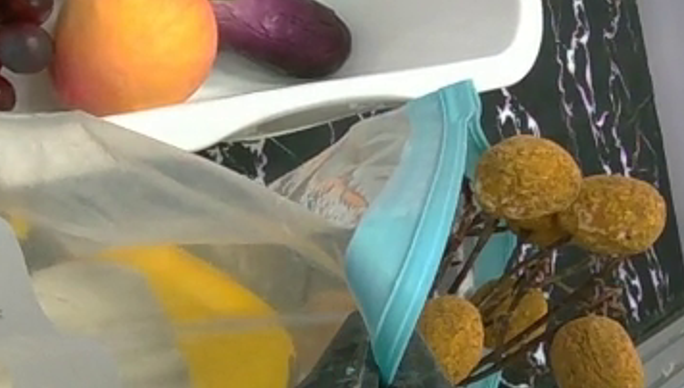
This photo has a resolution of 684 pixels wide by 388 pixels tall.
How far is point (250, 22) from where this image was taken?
42.4 cm

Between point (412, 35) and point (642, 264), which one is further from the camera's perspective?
point (642, 264)

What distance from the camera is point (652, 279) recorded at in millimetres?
774

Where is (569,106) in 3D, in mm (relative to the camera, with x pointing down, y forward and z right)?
(-74, 699, 195)

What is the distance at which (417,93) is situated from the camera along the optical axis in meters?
0.355

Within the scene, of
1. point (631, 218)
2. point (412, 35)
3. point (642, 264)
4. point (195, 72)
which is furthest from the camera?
point (642, 264)

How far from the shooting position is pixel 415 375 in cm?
10.7

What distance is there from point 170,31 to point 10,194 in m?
0.159

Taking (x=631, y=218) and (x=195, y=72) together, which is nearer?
(x=631, y=218)

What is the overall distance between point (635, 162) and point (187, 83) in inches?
20.67

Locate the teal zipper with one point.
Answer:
(427, 202)

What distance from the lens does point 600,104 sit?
2.404 feet

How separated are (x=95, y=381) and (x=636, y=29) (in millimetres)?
716

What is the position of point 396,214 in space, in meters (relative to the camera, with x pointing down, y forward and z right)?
(0.003, 0.130, 0.009)

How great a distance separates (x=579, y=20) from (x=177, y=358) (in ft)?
1.999

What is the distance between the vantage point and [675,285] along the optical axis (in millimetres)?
802

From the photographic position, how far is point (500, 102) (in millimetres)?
634

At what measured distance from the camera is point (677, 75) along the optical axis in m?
0.819
